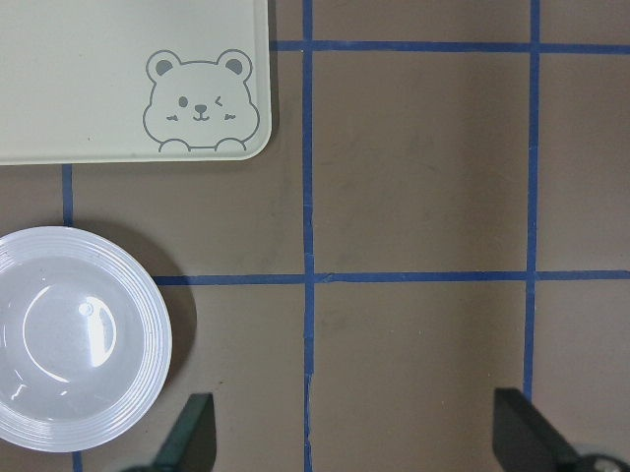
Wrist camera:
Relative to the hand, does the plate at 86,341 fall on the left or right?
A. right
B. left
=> B
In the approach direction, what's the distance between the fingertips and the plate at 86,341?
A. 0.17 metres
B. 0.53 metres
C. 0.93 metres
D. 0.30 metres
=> D
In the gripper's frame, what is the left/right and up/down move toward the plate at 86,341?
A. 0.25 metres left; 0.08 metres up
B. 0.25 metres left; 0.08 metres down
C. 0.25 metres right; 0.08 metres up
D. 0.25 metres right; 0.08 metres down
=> B
